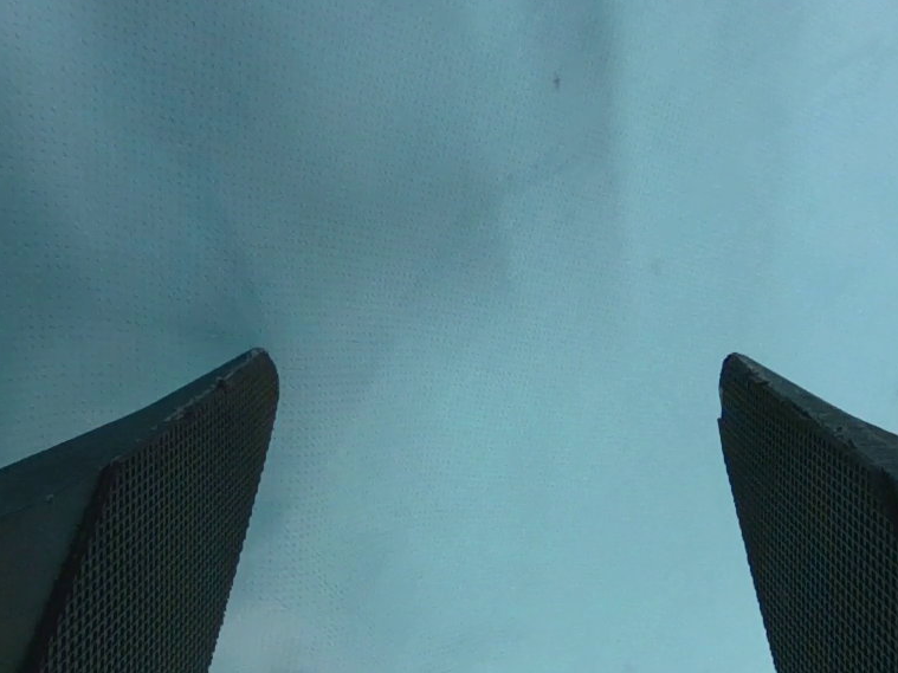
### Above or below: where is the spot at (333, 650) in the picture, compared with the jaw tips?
below

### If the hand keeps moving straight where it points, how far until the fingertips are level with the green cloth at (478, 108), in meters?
0.060

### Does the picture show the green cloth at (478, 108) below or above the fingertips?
above

